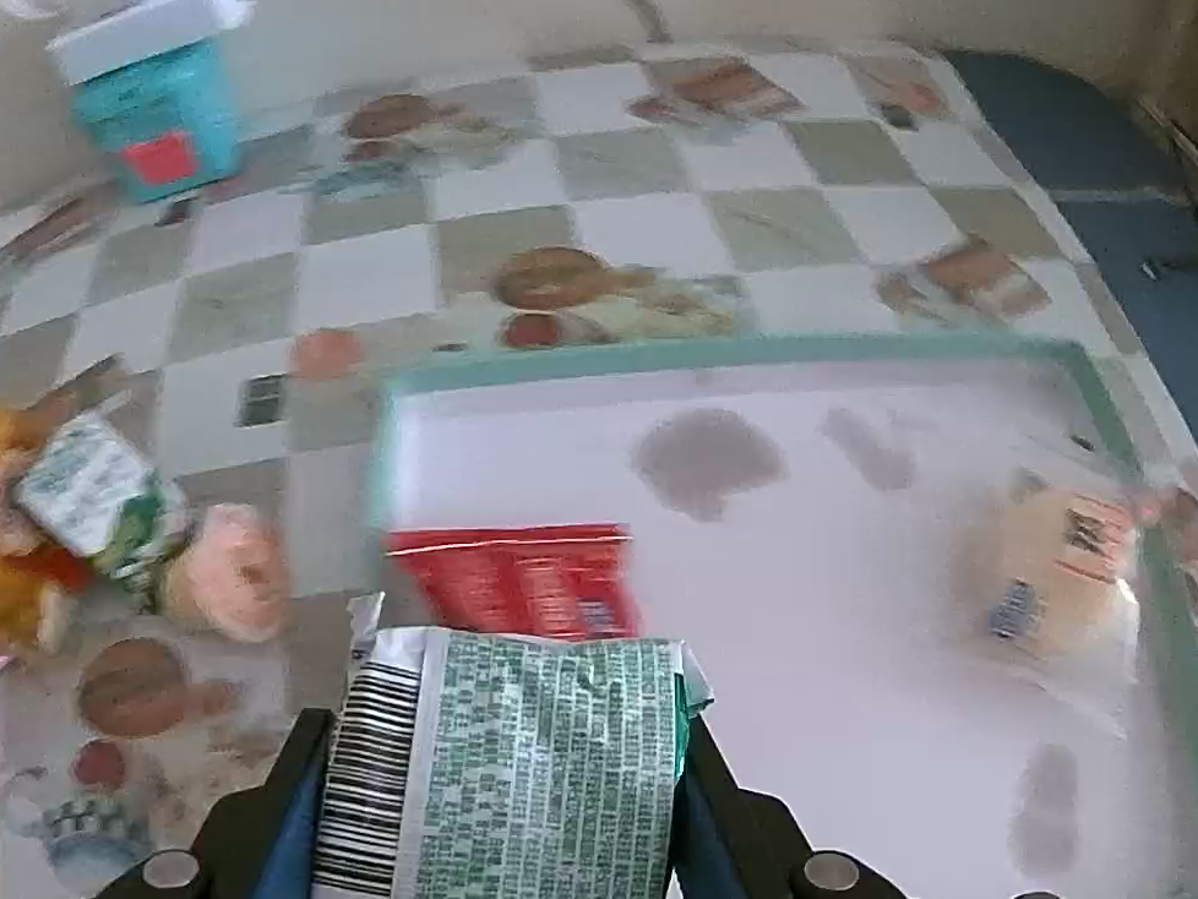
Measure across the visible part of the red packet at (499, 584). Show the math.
Real size ≈ 6.0 cm
Endpoints: (419, 588), (624, 580)
Apparent size = √((624 - 419)² + (588 - 580)²) = 205 px
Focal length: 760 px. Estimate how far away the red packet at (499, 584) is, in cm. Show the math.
Depth = focal length · real size / apparent size = 760 · 6.0 / 205 = 22.2 cm
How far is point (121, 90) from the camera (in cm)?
32.0
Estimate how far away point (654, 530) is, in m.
0.259
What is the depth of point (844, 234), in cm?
31.6
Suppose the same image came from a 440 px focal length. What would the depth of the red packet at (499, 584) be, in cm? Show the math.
Depth = focal length · real size / apparent size = 440 · 6.0 / 205 = 12.9 cm
